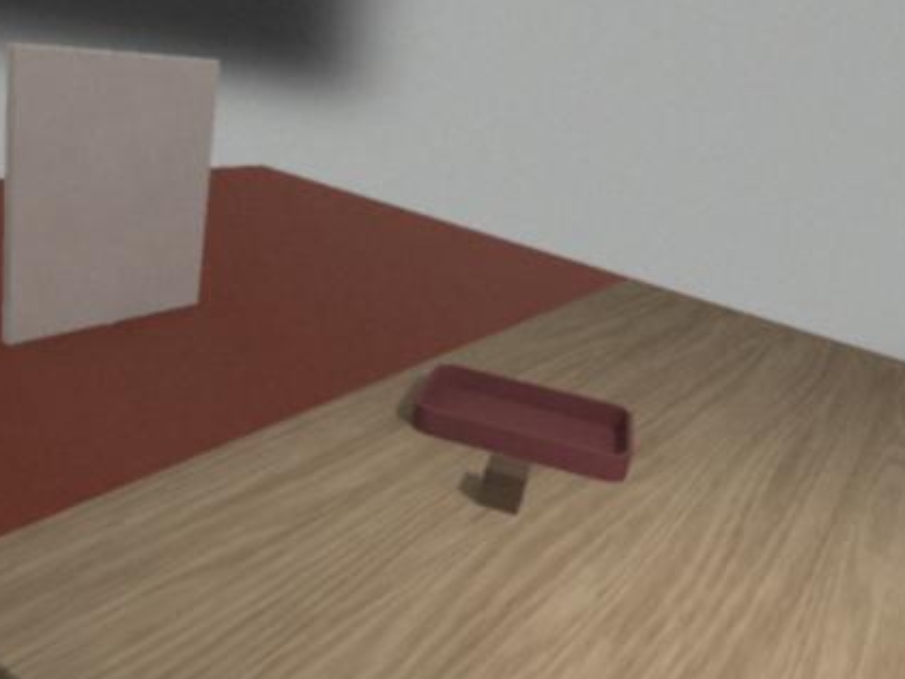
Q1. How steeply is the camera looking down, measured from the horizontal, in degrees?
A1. 19

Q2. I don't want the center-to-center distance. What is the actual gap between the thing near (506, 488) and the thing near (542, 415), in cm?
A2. 9.1

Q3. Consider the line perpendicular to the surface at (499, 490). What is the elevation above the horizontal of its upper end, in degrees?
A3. 0

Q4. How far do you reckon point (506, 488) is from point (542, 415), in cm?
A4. 28.7

